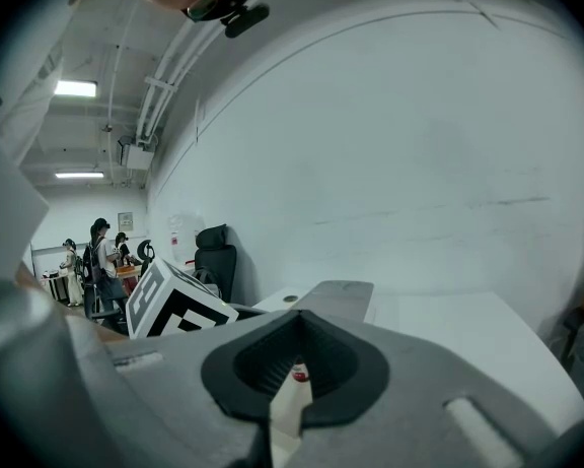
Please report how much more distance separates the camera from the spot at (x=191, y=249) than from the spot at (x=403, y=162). Approx. 0.78 metres
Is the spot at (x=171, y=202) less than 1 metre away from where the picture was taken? No
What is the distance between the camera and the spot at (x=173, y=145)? Approx. 1.84 metres
